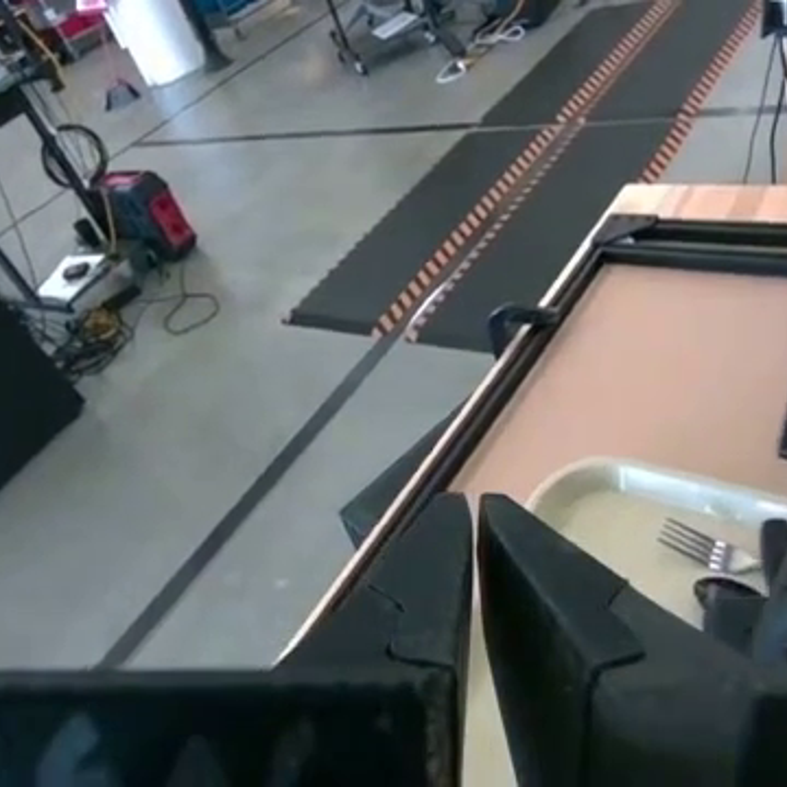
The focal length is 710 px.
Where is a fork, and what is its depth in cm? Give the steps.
Pixel: (696, 545)
Edges: (663, 532), (751, 570)
Apparent size = √((751 - 663)² + (570 - 532)²) = 96 px
Real size ≈ 6.8 cm
Distance = focal length × real size / apparent size = 710 × 6.8 / 96 = 50.3 cm
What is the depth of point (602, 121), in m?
3.460
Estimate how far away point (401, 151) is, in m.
4.003
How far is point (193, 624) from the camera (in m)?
2.010
